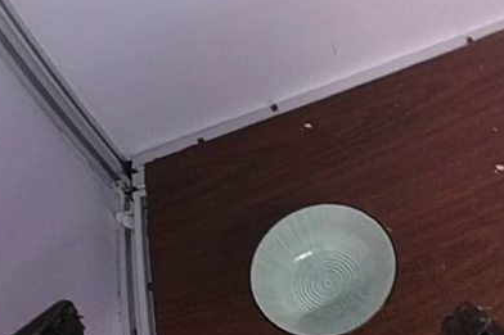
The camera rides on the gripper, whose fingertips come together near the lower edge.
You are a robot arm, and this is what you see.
Prompt: Is the small pale bowl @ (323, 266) positioned less than 20 inches from the arm's fingertips? Write 1 for yes and 0 for no.
Response: 1

